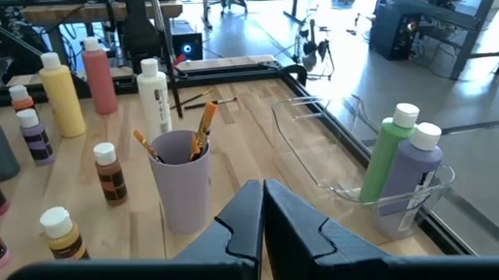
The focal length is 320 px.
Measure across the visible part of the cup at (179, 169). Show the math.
Real size ≈ 14.3 cm
Endpoints: (179, 130), (179, 233)
Size in the image = 233 - 130 = 103 px
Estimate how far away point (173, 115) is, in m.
0.704
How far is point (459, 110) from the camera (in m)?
2.413
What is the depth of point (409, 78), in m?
2.887
